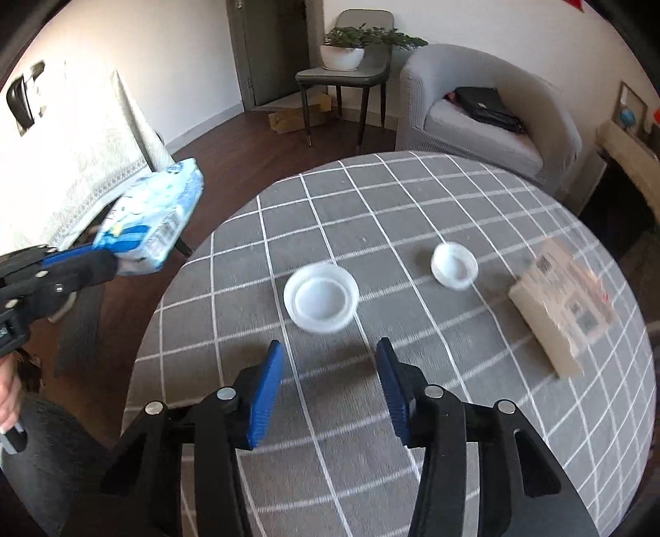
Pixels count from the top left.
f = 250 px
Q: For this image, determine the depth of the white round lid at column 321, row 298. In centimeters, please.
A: 14.2 cm
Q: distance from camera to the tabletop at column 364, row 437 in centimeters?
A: 10.3 cm
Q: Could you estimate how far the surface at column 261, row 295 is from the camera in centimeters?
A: 14.9 cm
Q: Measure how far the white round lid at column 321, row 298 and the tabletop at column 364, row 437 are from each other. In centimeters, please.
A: 7.8 cm
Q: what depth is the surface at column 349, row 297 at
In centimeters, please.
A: 14.1 cm
